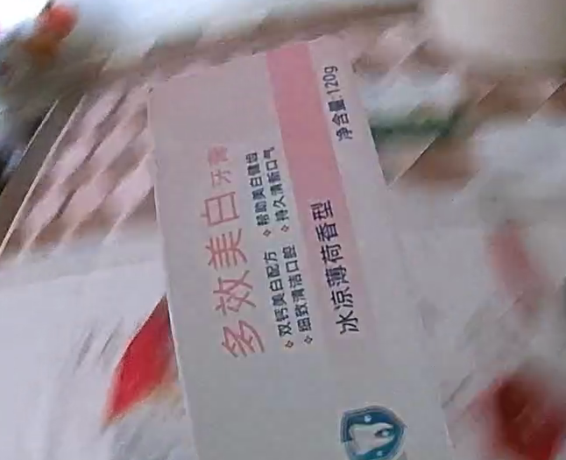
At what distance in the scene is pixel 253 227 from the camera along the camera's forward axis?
108mm

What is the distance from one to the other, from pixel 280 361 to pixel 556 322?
0.218m

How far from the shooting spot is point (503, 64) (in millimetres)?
434

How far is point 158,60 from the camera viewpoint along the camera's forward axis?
642mm

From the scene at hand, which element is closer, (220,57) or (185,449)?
(185,449)

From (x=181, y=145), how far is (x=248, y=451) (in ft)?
0.223

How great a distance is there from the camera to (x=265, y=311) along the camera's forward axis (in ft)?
0.334

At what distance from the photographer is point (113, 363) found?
34.3 centimetres

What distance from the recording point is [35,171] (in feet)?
1.915

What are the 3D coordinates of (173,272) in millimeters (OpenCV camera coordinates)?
(-23, 8, 109)

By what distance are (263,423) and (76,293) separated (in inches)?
13.85

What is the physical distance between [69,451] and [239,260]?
275mm

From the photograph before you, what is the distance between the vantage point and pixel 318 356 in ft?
0.318

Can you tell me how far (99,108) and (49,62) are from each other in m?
0.174

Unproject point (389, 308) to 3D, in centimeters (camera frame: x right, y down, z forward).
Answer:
(2.0, 1.4, 9.8)

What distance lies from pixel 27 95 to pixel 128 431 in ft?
2.049

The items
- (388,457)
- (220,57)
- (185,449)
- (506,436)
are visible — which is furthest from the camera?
(220,57)

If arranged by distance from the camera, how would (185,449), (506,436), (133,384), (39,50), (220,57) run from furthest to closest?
(39,50) > (220,57) > (133,384) > (185,449) > (506,436)

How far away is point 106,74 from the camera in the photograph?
674mm

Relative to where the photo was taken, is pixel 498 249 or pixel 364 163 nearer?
pixel 364 163

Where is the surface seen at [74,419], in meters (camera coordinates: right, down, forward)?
(-0.143, 0.116, 0.325)

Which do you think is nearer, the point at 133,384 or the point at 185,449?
the point at 185,449

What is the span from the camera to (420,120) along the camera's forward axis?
1.339 ft
